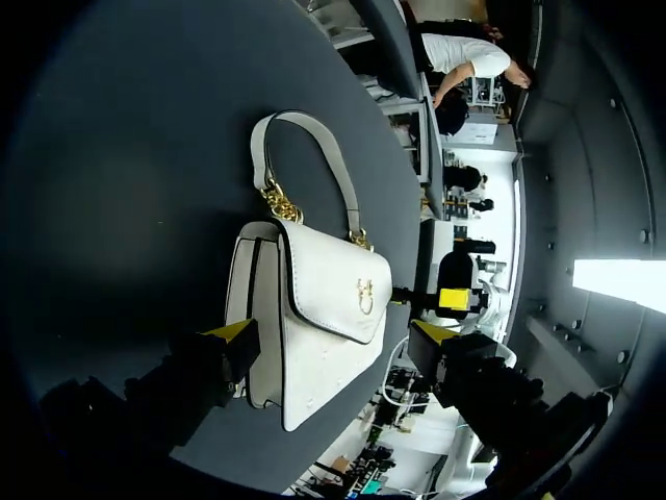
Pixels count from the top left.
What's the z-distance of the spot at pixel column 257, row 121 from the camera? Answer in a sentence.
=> I'd estimate 0.146 meters.
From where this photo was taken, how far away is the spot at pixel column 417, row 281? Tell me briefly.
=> Estimated at 1.568 meters.
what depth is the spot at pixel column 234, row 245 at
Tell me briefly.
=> About 0.141 meters from the camera.
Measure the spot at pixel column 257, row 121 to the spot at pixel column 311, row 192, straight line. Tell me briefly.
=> ~0.092 meters
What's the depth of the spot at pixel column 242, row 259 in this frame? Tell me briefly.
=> Close to 0.137 meters.
